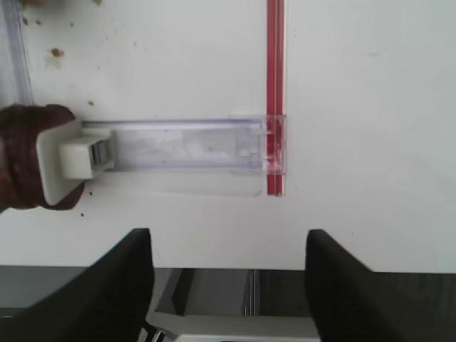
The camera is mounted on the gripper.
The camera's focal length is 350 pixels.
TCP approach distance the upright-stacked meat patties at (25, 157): 0.073 m
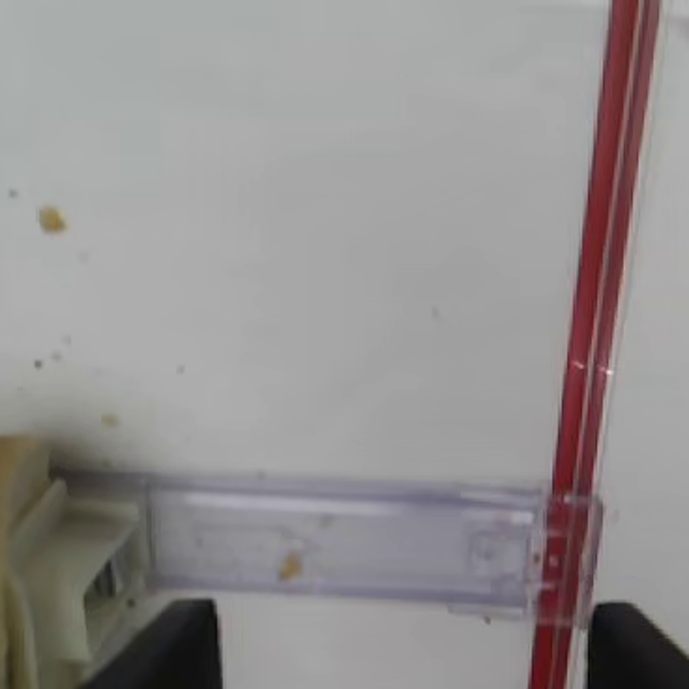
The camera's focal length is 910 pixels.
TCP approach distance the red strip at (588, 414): 0.111 m
